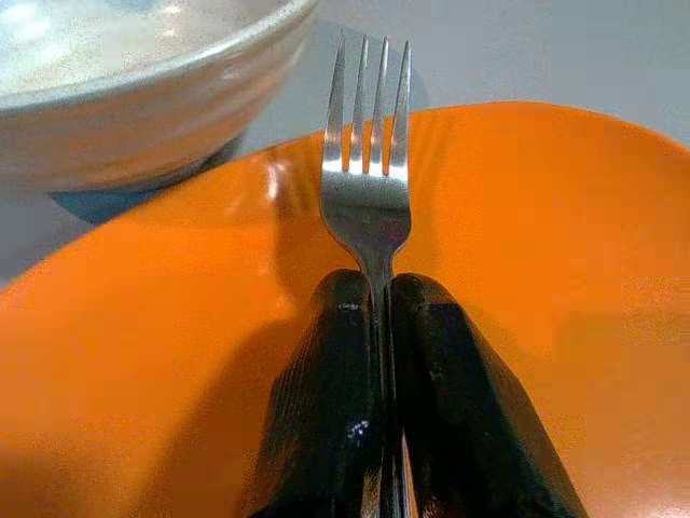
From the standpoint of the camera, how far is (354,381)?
0.203 ft

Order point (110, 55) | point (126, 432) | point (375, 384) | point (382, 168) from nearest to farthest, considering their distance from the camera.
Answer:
point (375, 384)
point (126, 432)
point (382, 168)
point (110, 55)

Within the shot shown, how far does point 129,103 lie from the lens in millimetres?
80

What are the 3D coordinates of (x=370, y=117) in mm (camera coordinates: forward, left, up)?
(144, -8, 46)

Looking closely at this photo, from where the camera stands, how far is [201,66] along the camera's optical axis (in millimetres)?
83

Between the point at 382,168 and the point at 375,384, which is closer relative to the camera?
the point at 375,384

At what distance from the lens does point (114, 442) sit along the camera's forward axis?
3.73 inches

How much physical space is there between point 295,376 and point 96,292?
0.224 ft

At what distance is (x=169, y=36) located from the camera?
164mm

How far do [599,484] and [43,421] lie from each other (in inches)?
4.71

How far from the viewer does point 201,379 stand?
0.336 feet

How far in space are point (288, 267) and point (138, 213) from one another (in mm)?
42

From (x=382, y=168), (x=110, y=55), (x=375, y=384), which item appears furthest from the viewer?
(x=110, y=55)

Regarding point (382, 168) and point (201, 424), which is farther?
point (382, 168)

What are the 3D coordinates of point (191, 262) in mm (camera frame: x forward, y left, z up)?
(116, 41, -2)

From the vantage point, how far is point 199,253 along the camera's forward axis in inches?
4.63

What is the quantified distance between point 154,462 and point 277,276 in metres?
0.05

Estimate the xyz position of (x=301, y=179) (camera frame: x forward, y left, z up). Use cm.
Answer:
(12.7, 1.3, 2.2)

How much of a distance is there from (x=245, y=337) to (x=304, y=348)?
0.136 feet

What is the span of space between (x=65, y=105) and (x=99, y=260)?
0.159 feet

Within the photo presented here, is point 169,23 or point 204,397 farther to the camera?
point 169,23

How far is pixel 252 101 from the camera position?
0.11 m

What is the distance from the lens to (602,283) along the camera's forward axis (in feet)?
0.38
